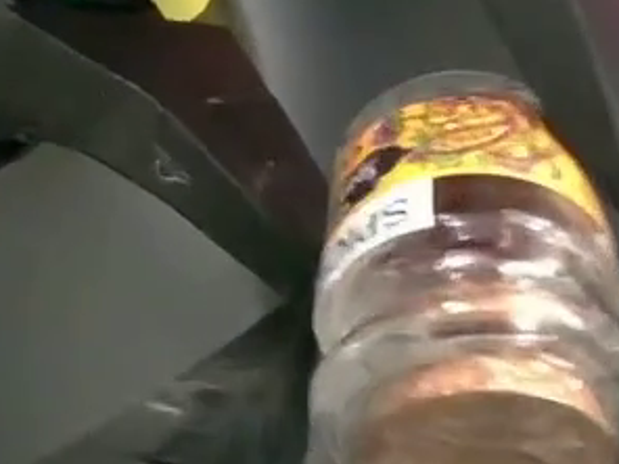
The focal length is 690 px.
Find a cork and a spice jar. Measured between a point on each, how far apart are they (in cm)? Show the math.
Cork: at (484, 444), depth ≈ 7.2 cm
Spice jar: at (484, 387), depth ≈ 6.7 cm
Gap in the image plane ≈ 0.7 cm
Depth gap = 7.2 - 6.7 = 0.5 cm
Total distance = √(gap in the image plane² + depth gap²) = √(0.7² + 0.5²) = 0.9 cm
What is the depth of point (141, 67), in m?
0.106
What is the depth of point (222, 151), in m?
0.107
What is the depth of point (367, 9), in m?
0.333
